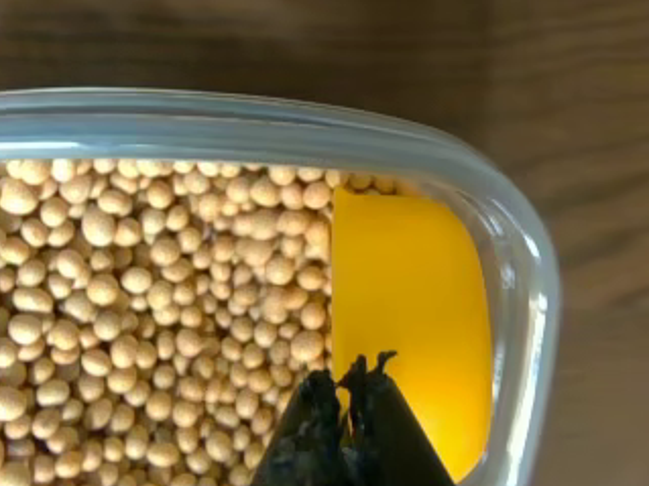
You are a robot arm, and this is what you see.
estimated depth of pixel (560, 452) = 26.0 cm
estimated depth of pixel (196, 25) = 18.1 cm
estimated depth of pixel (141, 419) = 16.3 cm
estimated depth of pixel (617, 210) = 23.0 cm
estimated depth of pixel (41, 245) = 14.1 cm
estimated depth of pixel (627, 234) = 23.4 cm
